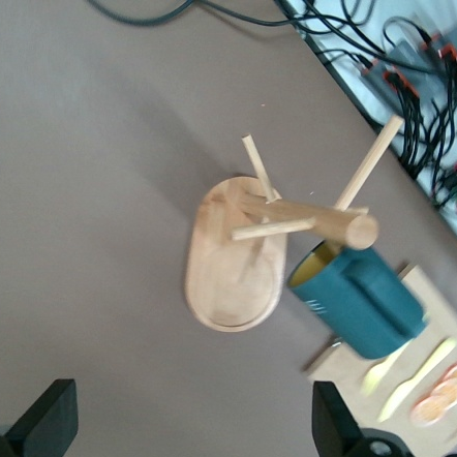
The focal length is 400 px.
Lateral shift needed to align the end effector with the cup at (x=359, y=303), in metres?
Probably 0.122 metres to the right.
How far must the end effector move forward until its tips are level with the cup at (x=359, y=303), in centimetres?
Roughly 15.7 centimetres.
